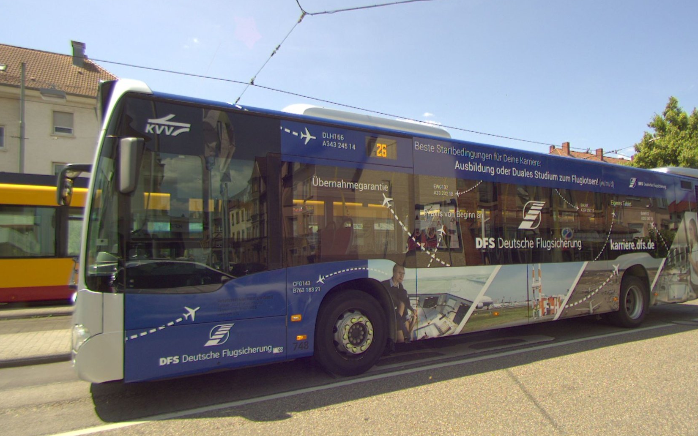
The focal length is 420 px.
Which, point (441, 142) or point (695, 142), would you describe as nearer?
point (441, 142)

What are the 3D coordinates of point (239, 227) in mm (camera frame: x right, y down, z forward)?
(-1301, 114, 5005)

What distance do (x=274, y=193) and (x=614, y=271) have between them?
634 cm

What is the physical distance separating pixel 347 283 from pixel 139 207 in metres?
2.70

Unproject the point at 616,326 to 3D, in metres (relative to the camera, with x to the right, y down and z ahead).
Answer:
(4.76, 1.85, 7.25)

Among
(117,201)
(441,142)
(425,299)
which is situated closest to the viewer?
(117,201)

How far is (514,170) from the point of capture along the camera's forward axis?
6206 mm

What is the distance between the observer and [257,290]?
165 inches

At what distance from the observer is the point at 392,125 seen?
5142 millimetres

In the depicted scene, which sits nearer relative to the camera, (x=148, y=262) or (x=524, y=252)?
(x=148, y=262)

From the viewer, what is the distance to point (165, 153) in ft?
13.0

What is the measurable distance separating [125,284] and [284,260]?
1465 millimetres

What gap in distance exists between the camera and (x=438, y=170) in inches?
216

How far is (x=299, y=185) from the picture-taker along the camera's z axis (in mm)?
6961

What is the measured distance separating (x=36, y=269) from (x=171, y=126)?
890 cm

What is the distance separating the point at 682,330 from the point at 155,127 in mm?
8248

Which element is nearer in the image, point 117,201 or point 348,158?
point 117,201

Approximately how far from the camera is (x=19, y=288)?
10.0 meters

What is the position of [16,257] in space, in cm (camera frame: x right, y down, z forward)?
(-793, 92, 1007)

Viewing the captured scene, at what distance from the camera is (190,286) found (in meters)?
3.93

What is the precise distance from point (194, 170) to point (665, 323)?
8.20m

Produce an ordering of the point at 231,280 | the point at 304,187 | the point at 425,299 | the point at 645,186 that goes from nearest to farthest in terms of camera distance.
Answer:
the point at 231,280, the point at 425,299, the point at 304,187, the point at 645,186

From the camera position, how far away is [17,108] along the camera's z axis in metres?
20.5
